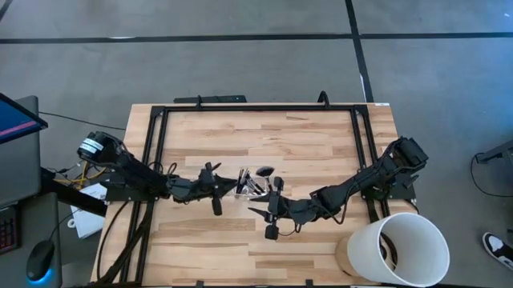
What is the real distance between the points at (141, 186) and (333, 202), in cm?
64.9
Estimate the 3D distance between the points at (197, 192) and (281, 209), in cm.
29.0
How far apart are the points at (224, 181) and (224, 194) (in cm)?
4.4
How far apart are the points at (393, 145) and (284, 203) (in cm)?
33.2
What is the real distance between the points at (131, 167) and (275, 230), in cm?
44.4
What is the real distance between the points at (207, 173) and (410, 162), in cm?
58.1
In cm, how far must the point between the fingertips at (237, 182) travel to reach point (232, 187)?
2.8
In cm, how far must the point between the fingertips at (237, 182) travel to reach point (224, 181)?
4.6
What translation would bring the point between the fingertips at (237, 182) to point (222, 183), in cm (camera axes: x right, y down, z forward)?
-5.3, 0.3, -0.1
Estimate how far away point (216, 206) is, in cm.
80.4
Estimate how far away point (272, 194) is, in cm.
77.4
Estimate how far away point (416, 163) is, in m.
0.660
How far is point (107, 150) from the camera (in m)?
0.707
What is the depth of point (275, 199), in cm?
70.4
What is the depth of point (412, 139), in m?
0.675
